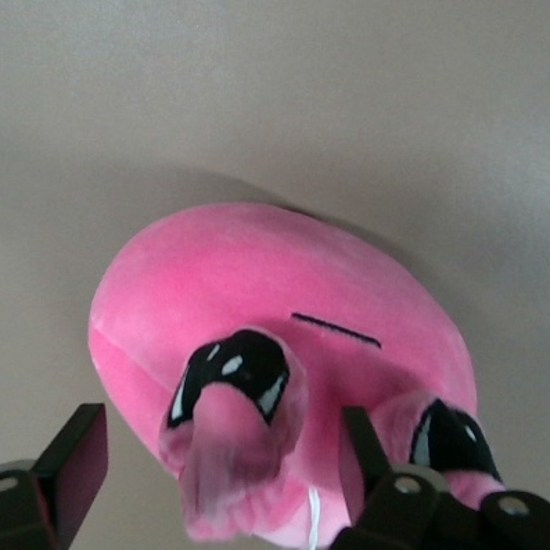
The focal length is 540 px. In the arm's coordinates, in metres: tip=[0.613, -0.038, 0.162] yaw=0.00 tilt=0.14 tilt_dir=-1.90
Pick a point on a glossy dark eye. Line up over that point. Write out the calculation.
Glossy dark eye: pixel (233, 376)
Going straight down, the gripper lands at: (221, 447)
Error right in the picture ≈ 0.005 m
Error up in the picture ≈ 0.028 m
Picture right, in the arm's axes = (cos(yaw), sin(yaw)) = (cos(0.00), sin(0.00)) = (1.000, 0.000)
Picture up, in the arm's axes = (-sin(yaw), cos(yaw)) = (0.000, 1.000)
Move = error right × picture right + error up × picture up = 0.005 × (1.000, 0.000) + 0.028 × (0.000, 1.000) = (0.005, 0.028) m
New position = tip + move = (0.613, -0.038) + (0.005, 0.028) = (0.618, -0.010) m
Length of the move = √(0.005² + 0.028²) = 0.028 m
Lined up before moving (within 0.02 m)? 0.028 ≥ 0.02, so no
